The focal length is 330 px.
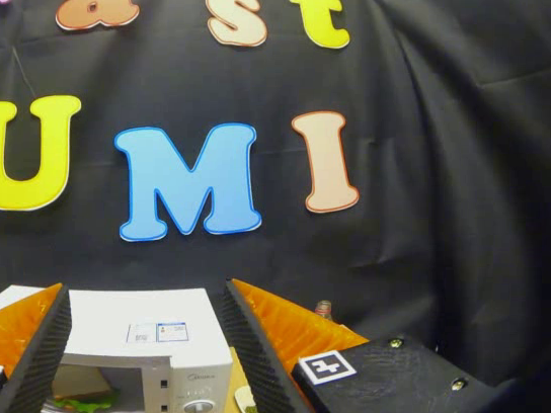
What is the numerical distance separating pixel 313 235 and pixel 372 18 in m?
0.857

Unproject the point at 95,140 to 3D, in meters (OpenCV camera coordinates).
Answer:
(-0.413, -0.172, 0.654)

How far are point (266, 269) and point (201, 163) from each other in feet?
1.190

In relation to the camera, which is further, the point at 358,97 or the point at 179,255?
the point at 358,97

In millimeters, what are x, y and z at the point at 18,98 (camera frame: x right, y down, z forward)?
(-597, -287, 552)

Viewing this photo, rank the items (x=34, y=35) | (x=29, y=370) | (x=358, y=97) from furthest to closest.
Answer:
(x=358, y=97), (x=34, y=35), (x=29, y=370)

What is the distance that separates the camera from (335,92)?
919 millimetres

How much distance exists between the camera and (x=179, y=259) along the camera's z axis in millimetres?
769

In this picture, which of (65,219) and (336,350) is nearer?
(336,350)

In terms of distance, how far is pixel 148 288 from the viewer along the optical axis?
0.742m

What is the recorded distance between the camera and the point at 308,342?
0.359 feet

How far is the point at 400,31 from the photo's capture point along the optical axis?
36.85 inches

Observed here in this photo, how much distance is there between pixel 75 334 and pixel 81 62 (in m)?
0.699

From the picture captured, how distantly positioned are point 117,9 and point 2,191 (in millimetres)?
634

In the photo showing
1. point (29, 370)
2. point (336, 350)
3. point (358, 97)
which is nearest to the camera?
point (29, 370)

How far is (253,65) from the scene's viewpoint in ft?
2.684

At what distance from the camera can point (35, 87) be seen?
0.569 m

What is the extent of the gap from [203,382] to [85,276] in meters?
0.471

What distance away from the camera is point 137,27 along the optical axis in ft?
2.192

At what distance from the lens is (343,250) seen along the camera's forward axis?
92.5 cm

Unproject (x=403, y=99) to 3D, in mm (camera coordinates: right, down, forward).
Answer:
(446, -344, 950)

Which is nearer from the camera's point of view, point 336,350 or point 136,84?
point 336,350

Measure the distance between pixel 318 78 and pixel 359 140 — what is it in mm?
234
